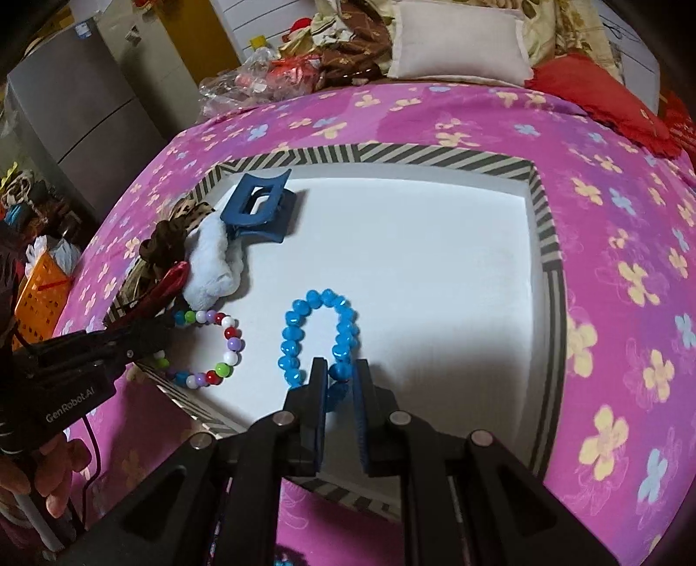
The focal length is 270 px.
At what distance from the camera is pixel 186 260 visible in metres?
0.182

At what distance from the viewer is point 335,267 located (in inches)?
6.99

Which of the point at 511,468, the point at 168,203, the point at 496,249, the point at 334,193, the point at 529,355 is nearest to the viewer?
the point at 511,468

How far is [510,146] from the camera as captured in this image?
20.8 centimetres

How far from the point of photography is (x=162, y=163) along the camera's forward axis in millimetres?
520

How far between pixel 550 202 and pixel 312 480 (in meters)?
0.253

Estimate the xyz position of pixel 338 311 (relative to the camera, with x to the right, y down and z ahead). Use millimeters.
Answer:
(2, 8, 154)

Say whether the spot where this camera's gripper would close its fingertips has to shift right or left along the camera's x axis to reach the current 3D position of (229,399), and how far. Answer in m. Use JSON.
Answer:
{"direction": "left", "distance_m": 0.067}

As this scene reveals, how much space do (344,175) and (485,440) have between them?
0.229m

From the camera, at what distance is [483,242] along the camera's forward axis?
15.5 cm

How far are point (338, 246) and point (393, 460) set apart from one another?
5.85 inches

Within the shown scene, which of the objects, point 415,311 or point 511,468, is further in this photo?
point 415,311

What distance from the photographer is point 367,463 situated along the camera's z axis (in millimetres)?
65

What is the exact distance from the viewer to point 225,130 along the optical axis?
51.8cm

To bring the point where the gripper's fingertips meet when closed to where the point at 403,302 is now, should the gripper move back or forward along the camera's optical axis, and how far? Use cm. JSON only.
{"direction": "forward", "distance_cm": 2.1}

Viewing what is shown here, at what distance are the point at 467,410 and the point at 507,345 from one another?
41 millimetres

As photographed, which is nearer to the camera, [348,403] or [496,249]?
[348,403]

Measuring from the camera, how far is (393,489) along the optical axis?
100mm

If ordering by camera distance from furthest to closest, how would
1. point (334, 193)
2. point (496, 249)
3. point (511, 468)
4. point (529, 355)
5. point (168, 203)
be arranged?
point (168, 203) → point (334, 193) → point (496, 249) → point (529, 355) → point (511, 468)

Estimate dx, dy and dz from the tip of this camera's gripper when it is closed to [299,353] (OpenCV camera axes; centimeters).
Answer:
(-2.2, -0.4, 2.2)

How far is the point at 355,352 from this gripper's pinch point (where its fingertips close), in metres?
0.018

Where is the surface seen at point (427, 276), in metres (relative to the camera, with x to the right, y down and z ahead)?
(0.056, -0.013, 0.155)

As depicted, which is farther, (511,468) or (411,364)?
(411,364)

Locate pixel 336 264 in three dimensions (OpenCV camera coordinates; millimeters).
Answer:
(0, -22, 179)

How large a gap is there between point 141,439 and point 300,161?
28.6 centimetres

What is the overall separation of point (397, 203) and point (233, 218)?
129 millimetres

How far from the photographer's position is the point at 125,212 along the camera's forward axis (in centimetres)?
46.6
